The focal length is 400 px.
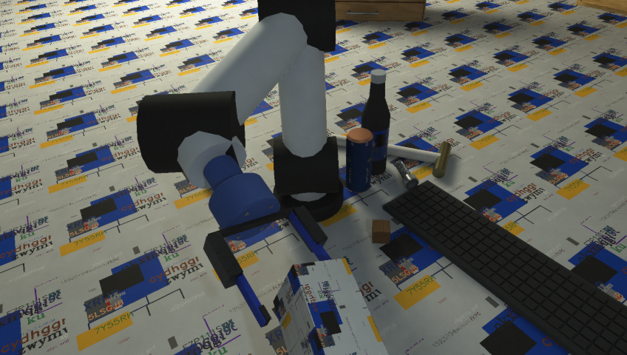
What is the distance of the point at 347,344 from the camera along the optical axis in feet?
1.199

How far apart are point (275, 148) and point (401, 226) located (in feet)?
0.931

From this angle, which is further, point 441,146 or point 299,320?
point 441,146

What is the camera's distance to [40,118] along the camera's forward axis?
1.171m

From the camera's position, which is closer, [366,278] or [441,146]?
[366,278]

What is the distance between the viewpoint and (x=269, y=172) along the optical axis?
91.8 centimetres

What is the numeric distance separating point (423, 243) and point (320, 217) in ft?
0.647

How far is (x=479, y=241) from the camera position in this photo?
0.710 m

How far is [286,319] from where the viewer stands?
1.391 feet

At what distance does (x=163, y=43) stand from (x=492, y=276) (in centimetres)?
152.3

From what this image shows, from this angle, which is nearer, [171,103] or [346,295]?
[346,295]

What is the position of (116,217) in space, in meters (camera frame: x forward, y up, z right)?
(0.821, -0.082, -0.406)

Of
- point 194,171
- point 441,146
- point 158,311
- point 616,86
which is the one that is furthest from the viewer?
point 616,86

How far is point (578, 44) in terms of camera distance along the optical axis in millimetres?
1441

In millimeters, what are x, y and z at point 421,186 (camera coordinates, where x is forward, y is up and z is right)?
(830, -19, 224)

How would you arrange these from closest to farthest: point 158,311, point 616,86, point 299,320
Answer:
point 299,320, point 158,311, point 616,86

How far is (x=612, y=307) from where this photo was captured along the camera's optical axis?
59.4cm

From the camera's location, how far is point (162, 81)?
134.1 cm

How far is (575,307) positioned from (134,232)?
2.539 ft

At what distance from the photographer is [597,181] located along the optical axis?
0.845 meters

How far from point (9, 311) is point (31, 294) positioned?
0.120 ft

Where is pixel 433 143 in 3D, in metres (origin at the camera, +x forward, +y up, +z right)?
(0.982, 0.083, 0.296)

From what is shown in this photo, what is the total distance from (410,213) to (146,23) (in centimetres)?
166.8
